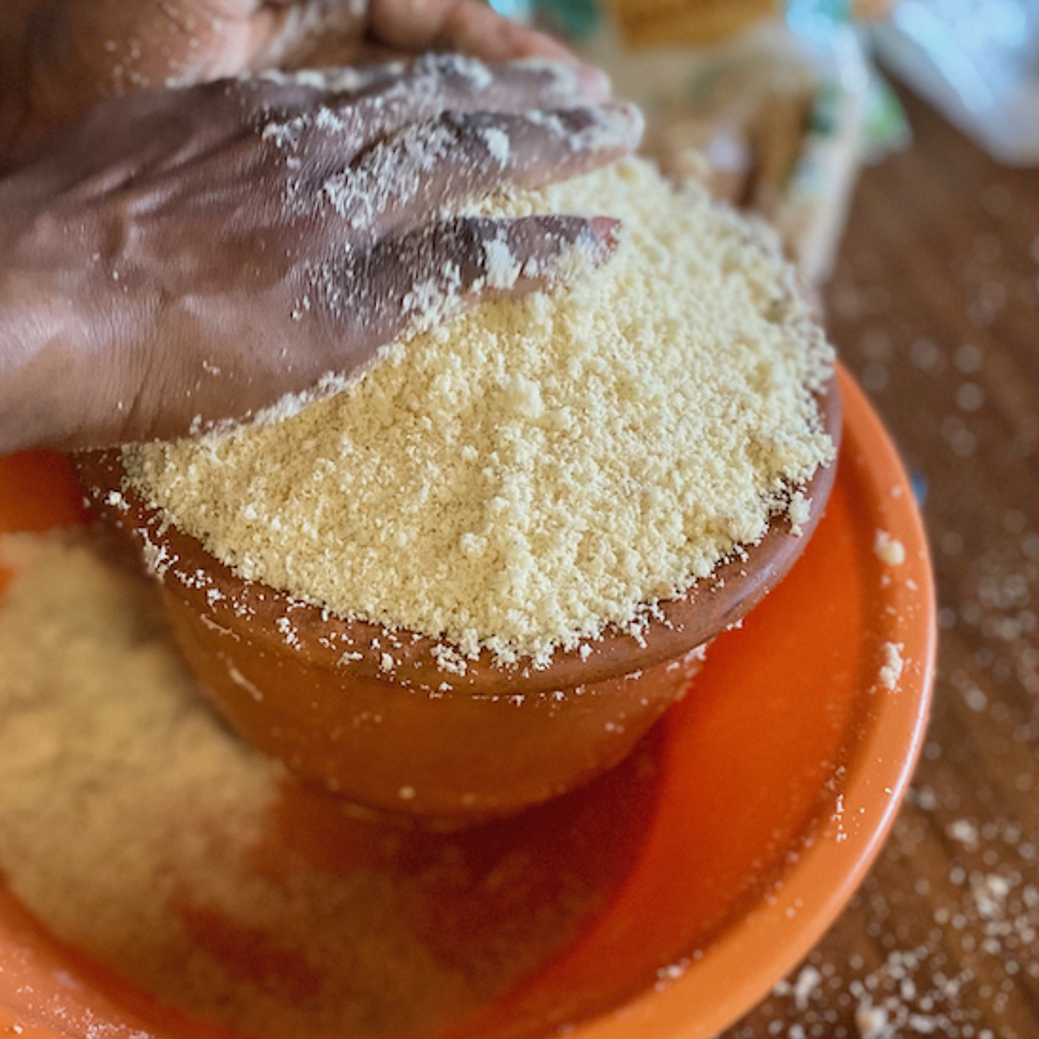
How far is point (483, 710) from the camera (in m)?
0.467
